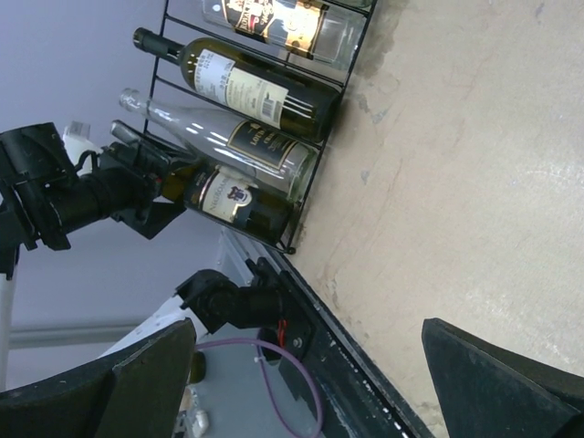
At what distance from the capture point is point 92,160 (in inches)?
20.69

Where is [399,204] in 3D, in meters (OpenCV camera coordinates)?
(0.116, -0.015, 0.422)

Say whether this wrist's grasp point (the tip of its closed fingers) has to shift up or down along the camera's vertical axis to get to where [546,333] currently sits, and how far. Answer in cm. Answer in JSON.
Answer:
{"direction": "down", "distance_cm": 4.7}

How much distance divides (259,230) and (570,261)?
1.262 feet

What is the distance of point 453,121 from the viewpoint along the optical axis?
36.6 cm

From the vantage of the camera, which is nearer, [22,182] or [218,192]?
[22,182]

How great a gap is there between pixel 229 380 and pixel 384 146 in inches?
22.32

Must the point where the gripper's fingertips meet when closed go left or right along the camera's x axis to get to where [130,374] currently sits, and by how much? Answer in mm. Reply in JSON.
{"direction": "left", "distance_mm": 43}

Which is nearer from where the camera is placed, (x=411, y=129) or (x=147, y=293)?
(x=411, y=129)

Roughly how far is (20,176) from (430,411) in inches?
18.20

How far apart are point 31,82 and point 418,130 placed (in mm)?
597

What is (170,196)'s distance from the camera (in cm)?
54.3

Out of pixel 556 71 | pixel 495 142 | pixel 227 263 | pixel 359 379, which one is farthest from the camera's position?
pixel 227 263

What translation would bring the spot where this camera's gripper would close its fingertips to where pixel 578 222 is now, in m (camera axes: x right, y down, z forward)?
(0.196, -0.036, 0.120)

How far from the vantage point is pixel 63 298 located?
80.5 cm

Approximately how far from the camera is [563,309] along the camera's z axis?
0.269 m

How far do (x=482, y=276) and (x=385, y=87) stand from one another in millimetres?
243

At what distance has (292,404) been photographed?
22.55 inches

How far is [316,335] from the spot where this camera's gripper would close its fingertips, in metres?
0.410

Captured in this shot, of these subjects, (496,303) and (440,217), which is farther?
(440,217)

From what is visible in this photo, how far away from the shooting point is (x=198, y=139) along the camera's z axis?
0.558 m

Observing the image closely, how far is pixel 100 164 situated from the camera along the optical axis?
1.707 feet

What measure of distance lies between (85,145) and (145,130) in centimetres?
10.8

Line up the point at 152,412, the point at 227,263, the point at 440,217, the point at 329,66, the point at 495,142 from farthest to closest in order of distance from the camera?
the point at 227,263 > the point at 329,66 > the point at 440,217 > the point at 495,142 > the point at 152,412

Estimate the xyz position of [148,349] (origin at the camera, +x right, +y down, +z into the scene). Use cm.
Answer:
(-3.7, 3.4, 10.4)

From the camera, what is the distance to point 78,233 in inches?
30.16

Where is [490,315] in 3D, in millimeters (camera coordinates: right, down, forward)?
(166, 80, 319)
